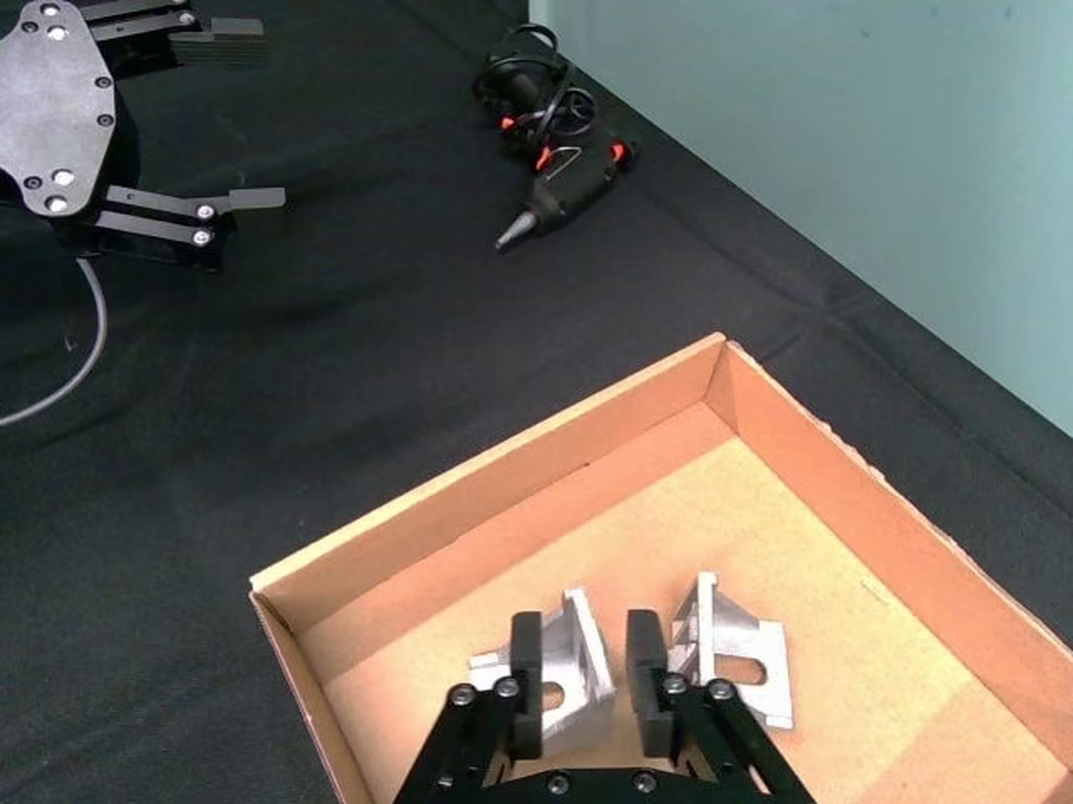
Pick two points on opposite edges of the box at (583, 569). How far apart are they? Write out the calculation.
True span ~ 23.1 cm
Edge pixels: (265, 569), (979, 569)
Span in the image = 979 - 265 = 714 px
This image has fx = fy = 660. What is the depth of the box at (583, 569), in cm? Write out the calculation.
Distance from the camera = focal length * true span / span in the image = 660 * 23.1 / 714 = 21.4 cm
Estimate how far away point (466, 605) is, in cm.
23.8
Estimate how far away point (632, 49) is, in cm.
82.3
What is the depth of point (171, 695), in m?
0.22
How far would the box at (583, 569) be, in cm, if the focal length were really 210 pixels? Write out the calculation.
Distance from the camera = focal length * true span / span in the image = 210 * 23.1 / 714 = 6.8 cm
